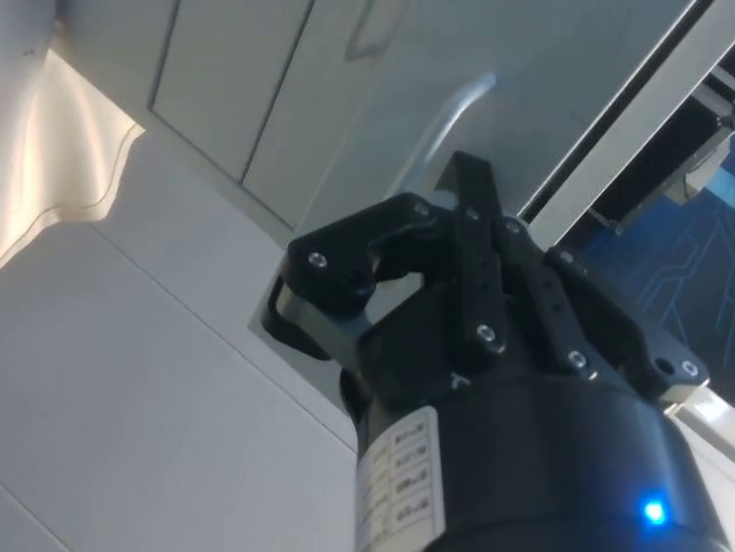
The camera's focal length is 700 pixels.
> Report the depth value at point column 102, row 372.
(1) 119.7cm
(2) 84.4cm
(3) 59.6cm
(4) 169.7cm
1
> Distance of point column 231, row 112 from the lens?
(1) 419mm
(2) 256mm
1
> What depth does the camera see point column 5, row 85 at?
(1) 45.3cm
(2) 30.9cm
1
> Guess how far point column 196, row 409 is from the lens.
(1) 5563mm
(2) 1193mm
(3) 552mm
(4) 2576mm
2
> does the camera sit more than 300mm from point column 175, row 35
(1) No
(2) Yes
2
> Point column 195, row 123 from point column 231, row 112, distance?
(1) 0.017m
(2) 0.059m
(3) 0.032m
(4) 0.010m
3
